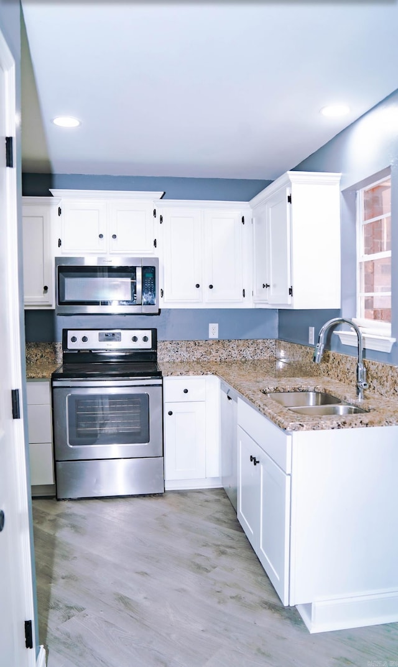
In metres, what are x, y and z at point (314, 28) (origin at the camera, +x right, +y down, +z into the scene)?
(0.42, -1.12, 1.70)

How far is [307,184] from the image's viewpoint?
108 inches

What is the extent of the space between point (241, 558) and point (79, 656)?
959 mm

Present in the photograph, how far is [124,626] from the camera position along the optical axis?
1.96 meters

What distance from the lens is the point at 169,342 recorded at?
378cm

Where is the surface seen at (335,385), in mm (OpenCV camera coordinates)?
(778, 294, 2645)

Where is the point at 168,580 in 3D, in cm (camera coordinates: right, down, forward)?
(-15, 122, 229)

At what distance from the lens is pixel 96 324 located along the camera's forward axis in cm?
372

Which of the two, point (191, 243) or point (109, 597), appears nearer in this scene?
point (109, 597)

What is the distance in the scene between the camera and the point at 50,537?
2674 millimetres

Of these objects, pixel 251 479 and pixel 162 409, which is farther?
pixel 162 409

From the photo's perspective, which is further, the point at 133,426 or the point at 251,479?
the point at 133,426

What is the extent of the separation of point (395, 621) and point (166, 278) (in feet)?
8.23

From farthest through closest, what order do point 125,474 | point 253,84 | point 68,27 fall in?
point 125,474
point 253,84
point 68,27

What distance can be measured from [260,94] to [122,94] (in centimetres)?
66

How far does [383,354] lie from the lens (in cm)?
231

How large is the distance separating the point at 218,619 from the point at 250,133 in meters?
2.54

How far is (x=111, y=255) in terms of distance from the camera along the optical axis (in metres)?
3.45

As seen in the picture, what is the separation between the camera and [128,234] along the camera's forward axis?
346cm

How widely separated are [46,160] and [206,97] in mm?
1494

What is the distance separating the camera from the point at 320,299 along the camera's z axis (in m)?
2.79

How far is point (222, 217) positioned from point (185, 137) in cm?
86

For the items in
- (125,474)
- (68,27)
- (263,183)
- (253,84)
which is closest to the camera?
(68,27)
